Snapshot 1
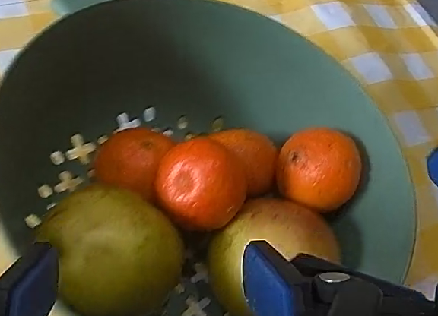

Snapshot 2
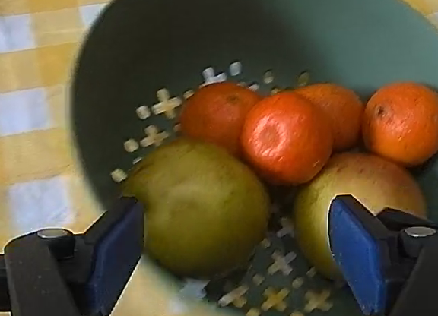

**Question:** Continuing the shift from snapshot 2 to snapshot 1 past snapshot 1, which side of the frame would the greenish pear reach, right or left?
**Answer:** left

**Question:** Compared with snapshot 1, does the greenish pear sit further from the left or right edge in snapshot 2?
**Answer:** left

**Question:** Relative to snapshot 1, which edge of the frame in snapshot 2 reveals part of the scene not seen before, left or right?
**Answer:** left

